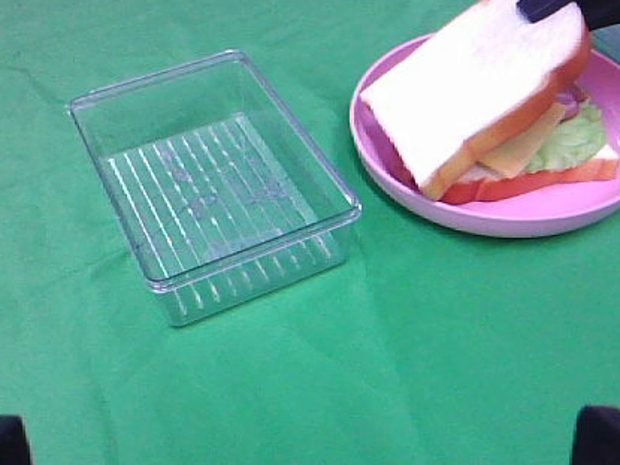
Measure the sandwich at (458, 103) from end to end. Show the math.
True size ≈ 12.7 cm
Edges: (379, 123), (581, 74)
Size in pixels = √((581 − 379)² + (123 − 74)²) = 208 px
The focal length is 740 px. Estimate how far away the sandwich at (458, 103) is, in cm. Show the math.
Distance = focal length × true size ÷ size in pixels = 740 × 12.7 ÷ 208 = 45.2 cm
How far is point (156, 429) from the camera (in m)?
0.397
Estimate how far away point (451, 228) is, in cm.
47.3
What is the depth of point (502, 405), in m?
0.399
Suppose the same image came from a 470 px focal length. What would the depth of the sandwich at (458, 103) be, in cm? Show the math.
Distance = focal length × true size ÷ size in pixels = 470 × 12.7 ÷ 208 = 28.7 cm
